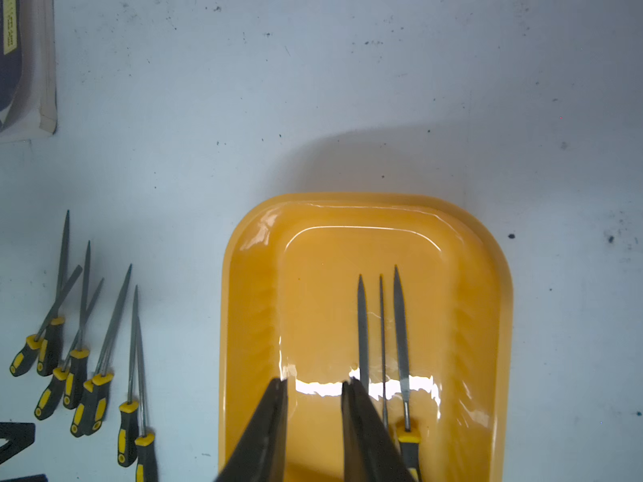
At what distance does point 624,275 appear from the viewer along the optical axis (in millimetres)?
187

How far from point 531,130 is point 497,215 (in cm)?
5.8

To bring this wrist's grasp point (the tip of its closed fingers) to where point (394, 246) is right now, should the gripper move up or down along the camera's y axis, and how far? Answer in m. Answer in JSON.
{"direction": "up", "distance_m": 0.046}

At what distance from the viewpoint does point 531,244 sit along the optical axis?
7.74 inches

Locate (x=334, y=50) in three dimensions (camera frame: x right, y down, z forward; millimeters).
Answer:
(10, -144, 220)

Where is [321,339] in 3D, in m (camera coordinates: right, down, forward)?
(0.000, 0.077, 0.228)

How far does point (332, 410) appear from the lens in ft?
0.75

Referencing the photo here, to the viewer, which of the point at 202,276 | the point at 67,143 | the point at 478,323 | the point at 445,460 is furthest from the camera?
the point at 67,143

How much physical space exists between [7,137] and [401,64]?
422mm

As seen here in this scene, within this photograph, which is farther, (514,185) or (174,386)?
(174,386)

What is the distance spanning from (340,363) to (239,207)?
0.15 metres

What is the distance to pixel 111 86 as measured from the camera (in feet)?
0.87

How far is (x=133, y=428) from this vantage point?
10.59 inches

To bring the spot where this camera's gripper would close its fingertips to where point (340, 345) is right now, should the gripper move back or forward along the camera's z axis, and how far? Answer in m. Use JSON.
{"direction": "forward", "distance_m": 0.129}

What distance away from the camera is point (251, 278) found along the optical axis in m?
0.20

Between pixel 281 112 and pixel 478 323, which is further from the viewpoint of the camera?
pixel 281 112

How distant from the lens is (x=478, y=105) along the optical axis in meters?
0.20

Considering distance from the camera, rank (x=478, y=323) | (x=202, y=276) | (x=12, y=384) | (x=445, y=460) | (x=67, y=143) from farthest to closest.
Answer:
(x=12, y=384)
(x=67, y=143)
(x=202, y=276)
(x=445, y=460)
(x=478, y=323)

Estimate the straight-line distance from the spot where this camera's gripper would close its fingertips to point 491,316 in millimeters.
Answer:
123

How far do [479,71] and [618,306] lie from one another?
0.572ft

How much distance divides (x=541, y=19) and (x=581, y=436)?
10.56 inches

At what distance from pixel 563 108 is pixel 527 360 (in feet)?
0.54

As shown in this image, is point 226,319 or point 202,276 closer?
point 226,319

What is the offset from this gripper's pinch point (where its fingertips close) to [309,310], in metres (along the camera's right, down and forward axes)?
(-0.006, 0.004, 0.134)

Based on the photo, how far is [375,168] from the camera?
21.6 centimetres

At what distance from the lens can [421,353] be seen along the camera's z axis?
0.696 ft

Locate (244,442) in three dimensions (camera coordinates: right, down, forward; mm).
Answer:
(-19, 47, 66)
